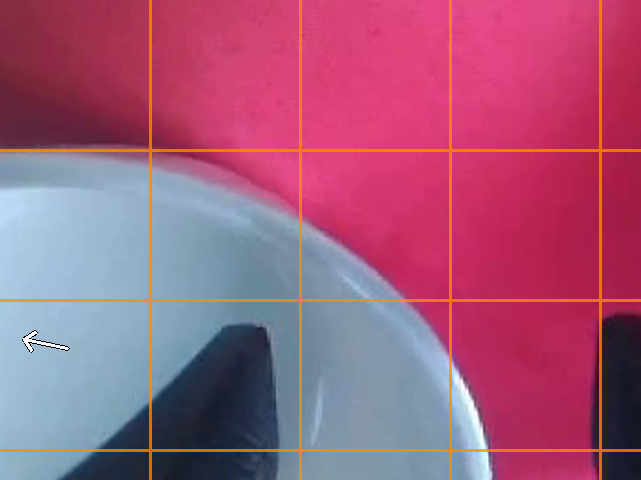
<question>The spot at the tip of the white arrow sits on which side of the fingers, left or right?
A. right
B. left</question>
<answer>B.</answer>
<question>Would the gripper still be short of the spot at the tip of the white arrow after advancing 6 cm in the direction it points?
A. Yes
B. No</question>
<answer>B.</answer>
